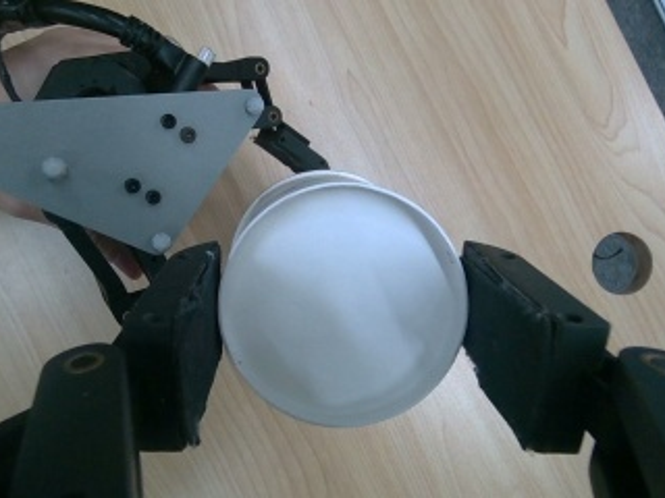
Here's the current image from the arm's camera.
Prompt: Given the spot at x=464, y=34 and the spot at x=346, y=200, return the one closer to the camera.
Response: the spot at x=346, y=200

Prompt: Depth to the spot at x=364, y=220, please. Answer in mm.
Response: 91 millimeters

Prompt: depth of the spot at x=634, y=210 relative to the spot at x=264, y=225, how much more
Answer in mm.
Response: 279 millimeters

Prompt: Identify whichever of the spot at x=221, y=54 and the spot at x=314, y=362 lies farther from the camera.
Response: the spot at x=221, y=54

